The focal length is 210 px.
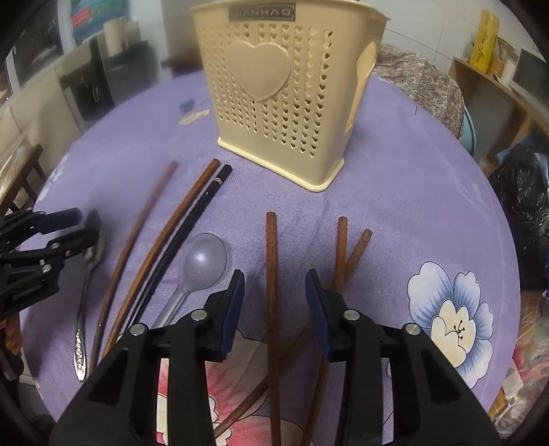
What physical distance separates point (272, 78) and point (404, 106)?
32.7 centimetres

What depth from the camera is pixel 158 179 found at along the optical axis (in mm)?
190

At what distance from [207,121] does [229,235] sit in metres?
0.17

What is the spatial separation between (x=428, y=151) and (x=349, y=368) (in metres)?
0.30

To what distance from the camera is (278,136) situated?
161mm

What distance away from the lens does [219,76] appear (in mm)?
141

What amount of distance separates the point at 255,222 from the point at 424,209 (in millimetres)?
168

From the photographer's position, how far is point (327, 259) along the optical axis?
149 millimetres

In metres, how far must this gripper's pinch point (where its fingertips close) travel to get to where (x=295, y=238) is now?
0.04

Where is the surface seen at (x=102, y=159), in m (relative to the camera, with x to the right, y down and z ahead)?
(-0.247, -0.090, 0.215)

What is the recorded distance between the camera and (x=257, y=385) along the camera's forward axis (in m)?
0.10

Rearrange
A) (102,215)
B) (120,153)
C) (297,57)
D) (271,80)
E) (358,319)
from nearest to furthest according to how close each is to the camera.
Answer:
(358,319)
(297,57)
(271,80)
(102,215)
(120,153)

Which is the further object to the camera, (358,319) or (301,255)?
(301,255)

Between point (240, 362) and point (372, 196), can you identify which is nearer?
point (240, 362)

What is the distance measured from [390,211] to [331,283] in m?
0.09

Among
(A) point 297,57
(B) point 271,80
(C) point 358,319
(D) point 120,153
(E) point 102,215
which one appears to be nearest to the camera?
(C) point 358,319

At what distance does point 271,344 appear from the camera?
117 mm

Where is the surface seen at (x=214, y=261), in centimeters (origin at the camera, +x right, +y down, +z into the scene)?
(-4.0, 2.6, 13.4)

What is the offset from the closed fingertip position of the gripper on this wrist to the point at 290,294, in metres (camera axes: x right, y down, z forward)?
(0.009, 0.012, 0.006)

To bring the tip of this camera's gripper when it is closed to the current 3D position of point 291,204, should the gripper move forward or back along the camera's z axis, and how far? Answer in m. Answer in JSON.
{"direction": "forward", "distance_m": 0.046}

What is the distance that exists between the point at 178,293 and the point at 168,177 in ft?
0.39

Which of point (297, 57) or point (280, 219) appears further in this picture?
point (280, 219)

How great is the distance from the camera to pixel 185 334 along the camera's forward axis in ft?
0.21

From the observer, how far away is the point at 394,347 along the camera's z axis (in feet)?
0.20

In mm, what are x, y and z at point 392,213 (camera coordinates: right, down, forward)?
(107, -7, 172)

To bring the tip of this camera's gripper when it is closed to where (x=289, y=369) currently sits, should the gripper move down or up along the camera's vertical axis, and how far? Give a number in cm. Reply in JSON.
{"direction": "down", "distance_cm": 5.6}

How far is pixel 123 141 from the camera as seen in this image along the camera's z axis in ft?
0.77
